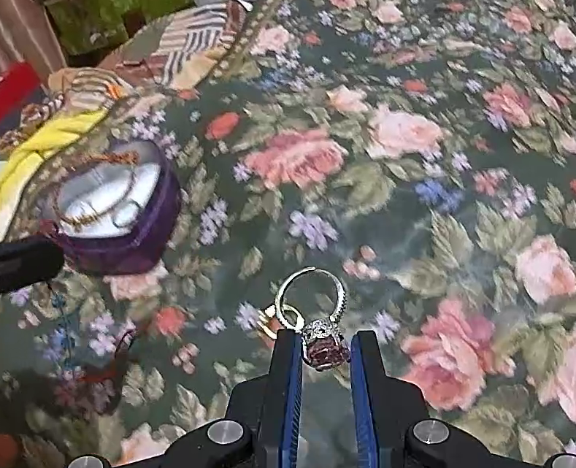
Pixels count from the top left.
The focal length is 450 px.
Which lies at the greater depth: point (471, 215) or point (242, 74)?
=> Point (242, 74).
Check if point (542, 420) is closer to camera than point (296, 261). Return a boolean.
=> True
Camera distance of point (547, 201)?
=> 216 millimeters.
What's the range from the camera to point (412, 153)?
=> 270 millimeters.
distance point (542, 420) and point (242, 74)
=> 509 millimeters.
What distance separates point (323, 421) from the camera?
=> 195 millimeters.
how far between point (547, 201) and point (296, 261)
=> 142 millimeters.
